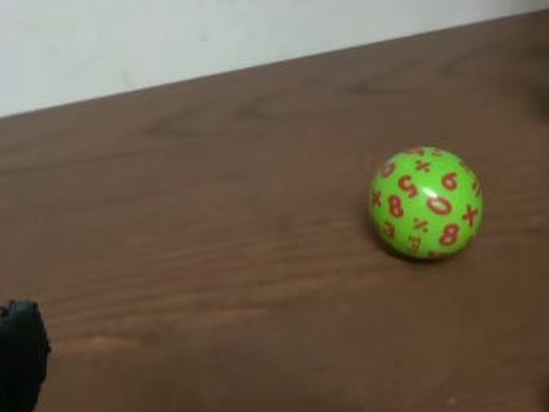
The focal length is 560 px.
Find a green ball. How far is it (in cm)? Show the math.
Position in the image: (426, 191)
Opposite edges: (369, 202), (482, 202)
Span in the image = 482 - 369 = 113 px
Actual span ≈ 6.3 cm
Depth = focal length × actual span / span in the image = 560 × 6.3 / 113 = 31.2 cm
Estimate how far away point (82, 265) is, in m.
0.377
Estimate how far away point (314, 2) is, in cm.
59.9
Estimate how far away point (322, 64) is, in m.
0.605
